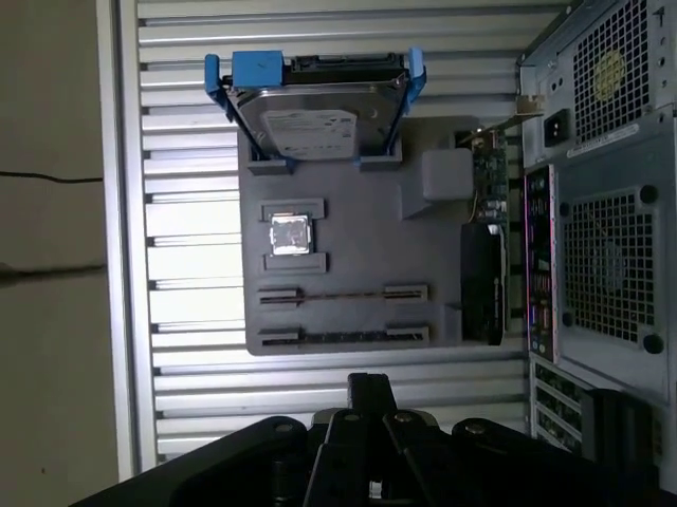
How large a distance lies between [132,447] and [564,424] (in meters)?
0.372

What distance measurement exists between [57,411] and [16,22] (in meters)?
1.120

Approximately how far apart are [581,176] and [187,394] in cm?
36.8

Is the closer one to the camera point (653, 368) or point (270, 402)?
point (653, 368)

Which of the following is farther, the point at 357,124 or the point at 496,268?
the point at 496,268

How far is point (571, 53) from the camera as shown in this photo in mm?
313

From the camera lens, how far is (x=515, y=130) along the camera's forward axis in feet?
1.237

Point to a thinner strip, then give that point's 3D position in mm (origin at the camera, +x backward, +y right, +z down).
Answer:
[345,297], at (-371, 5, 35)

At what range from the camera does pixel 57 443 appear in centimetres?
121.6

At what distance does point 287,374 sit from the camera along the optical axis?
0.380m

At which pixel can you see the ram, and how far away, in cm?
[345, 335], 37.2 cm

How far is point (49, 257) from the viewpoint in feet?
3.922

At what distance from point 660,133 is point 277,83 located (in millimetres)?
201

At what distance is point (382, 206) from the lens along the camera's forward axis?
370 mm

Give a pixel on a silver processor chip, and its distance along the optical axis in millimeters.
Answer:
[289, 235], 359 millimeters

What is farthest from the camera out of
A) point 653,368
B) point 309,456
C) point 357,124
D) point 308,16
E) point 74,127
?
point 74,127

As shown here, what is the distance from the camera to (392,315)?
0.372 metres

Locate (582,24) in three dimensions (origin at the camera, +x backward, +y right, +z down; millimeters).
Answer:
(-294, 173, -166)

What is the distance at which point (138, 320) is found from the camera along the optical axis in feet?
1.243

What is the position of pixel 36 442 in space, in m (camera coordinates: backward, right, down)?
(-1.216, -0.891, 0.543)

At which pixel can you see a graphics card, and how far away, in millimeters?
[481, 280], 313 millimeters

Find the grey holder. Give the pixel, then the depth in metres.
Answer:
[349,211], 0.370 metres
